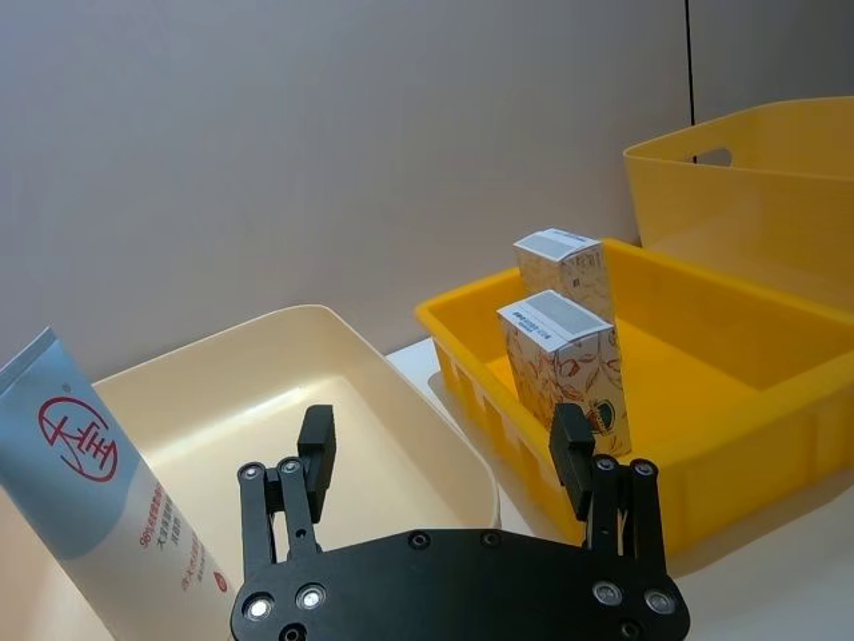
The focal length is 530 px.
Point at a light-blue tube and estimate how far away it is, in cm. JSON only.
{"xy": [94, 482], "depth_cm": 19.4}
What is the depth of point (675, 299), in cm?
37.2
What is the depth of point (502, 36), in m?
0.461
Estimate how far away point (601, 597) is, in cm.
11.2
